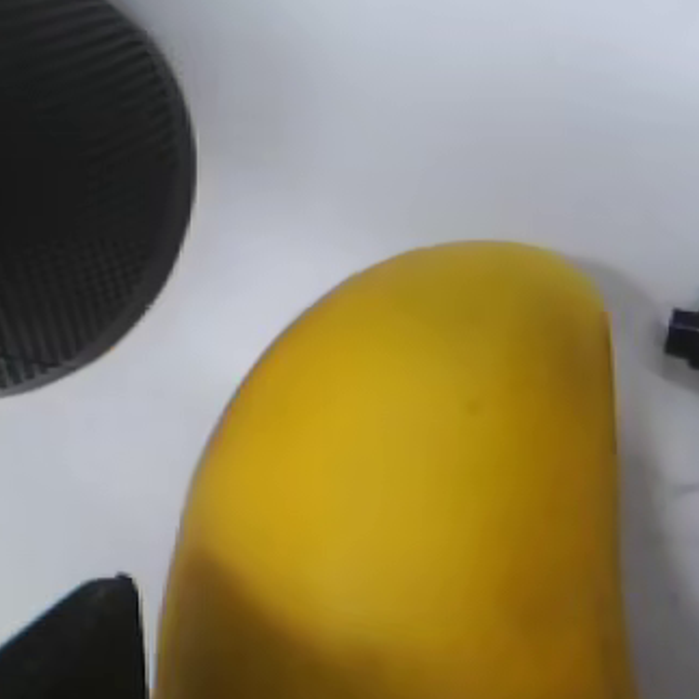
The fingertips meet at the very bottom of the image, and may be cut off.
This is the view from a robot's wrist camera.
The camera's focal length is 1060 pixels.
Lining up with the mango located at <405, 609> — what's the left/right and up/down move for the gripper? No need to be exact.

left by 0 cm, up by 2 cm

